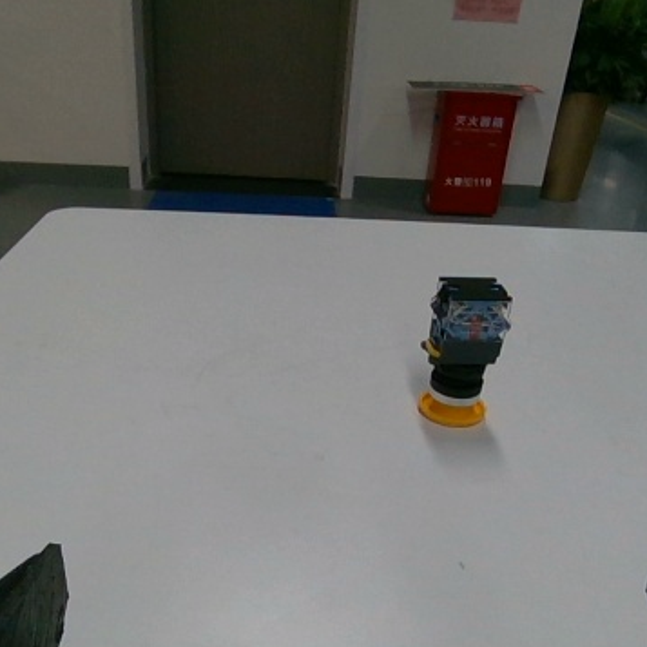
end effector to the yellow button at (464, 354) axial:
0.28 meters
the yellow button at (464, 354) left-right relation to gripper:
Right
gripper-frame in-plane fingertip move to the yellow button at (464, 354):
Right: 0.09 meters, then down: 0.09 meters
